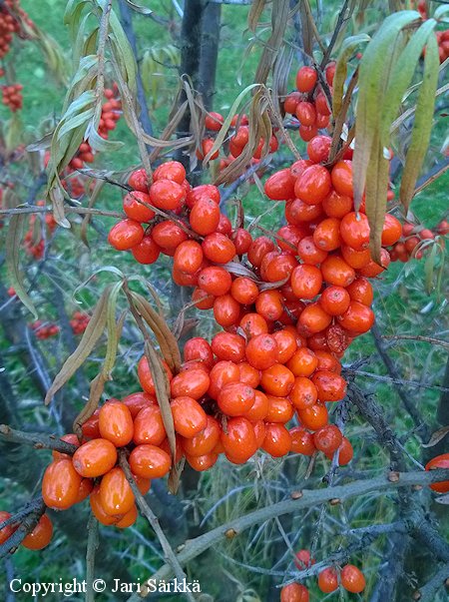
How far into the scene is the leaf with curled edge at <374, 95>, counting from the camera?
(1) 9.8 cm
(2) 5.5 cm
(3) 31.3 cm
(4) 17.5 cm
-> (4)
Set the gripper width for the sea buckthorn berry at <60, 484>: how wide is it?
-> 0.8 cm
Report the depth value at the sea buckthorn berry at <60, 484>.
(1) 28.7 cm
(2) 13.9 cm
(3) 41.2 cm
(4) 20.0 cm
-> (4)
